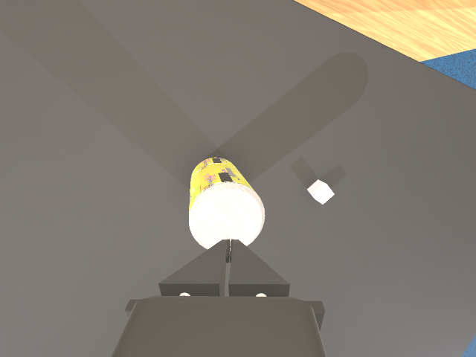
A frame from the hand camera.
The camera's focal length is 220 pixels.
**Question:** What is the separation between the fingertips and the block, in cm? Number only.
**Answer:** 20.2

**Question:** How far in the gripper's pointing direction does the can lie beyond the fingertips, in cm? Number only.
**Answer:** 3.4

**Question:** For a straight-on approach to the can, what lateral and vertical repositioning does the gripper need first, in cm? Number only. Use signs: + is right and up.
**Answer:** -0.7, 0.8

**Question:** gripper to point [51, 314]: go left or go right?
**Answer:** left

**Question:** Which way, up or down in the wrist camera picture, should the jaws move so they point straight at point [369, 298]?
**Answer:** down

